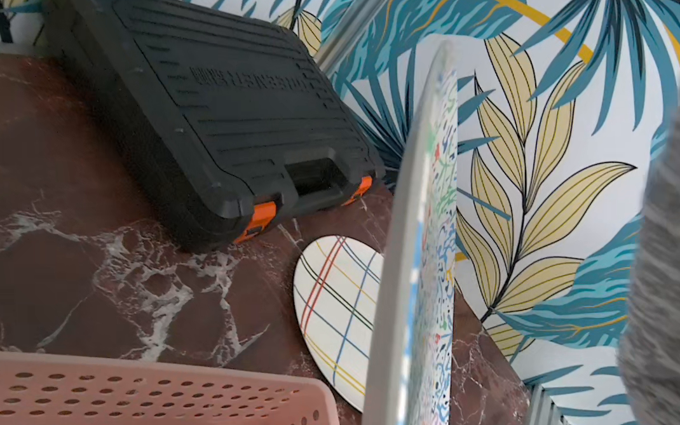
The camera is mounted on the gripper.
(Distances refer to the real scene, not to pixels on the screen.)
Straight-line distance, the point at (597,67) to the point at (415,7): 0.318 m.
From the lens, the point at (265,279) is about 0.487 m away.
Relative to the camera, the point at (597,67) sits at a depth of 0.666 m.
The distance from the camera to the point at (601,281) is 0.702 m.
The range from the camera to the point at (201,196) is 0.398 m.
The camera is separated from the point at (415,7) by 0.805 m.
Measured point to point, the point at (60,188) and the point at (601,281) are 0.768 m apart.
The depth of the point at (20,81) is 0.434 m.
